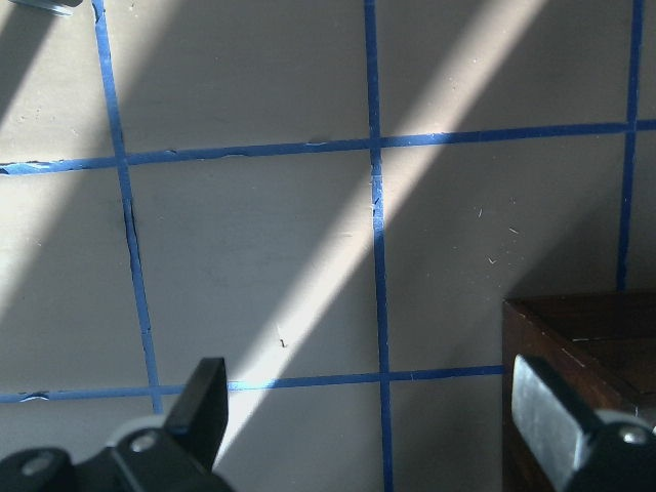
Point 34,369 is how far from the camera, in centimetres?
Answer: about 48.8 cm
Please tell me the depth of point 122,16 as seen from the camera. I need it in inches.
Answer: about 16.5 in
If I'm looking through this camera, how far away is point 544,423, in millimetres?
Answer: about 123 mm
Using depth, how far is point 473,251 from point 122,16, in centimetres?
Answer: about 38.4 cm
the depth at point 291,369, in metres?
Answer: about 0.489 m
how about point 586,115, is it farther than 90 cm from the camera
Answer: no
